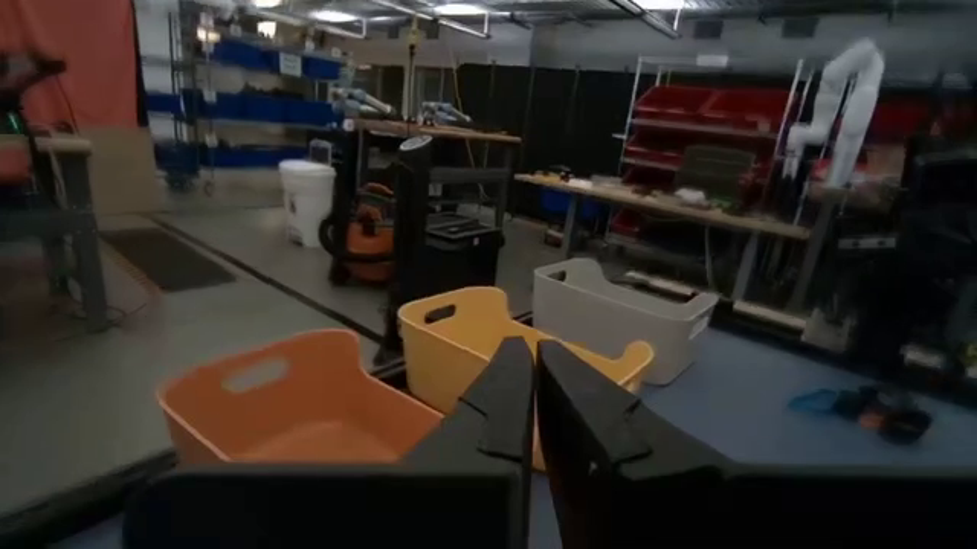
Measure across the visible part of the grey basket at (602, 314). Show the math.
Real size: about 18.5 cm
Edges: (532, 296), (694, 342)
Size in pixels = sqrt((694 - 532)^2 + (342 - 296)^2) = 168 px
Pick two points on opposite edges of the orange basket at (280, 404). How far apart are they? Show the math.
Real size: about 15.4 cm
Edges: (159, 396), (409, 396)
Size in pixels = 409 - 159 = 250 px
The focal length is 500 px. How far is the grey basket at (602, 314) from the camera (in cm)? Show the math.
Depth = focal length * real size / size in pixels = 500 * 18.5 / 168 = 55.1 cm
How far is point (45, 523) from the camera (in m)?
0.269
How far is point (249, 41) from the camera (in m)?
4.559
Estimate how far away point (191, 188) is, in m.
4.616
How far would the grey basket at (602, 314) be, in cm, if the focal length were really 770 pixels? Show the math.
Depth = focal length * real size / size in pixels = 770 * 18.5 / 168 = 84.8 cm
